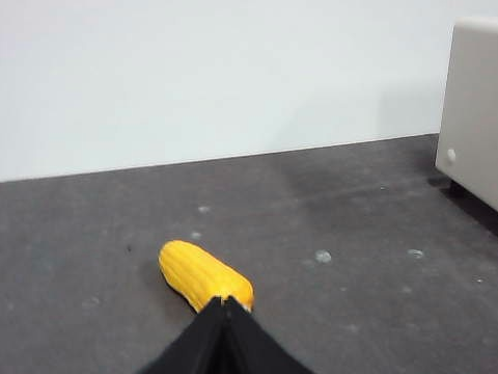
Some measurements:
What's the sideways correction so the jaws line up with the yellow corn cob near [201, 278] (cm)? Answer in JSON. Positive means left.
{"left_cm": 1.9}
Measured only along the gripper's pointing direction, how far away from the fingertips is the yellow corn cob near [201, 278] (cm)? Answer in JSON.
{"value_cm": 24.9}
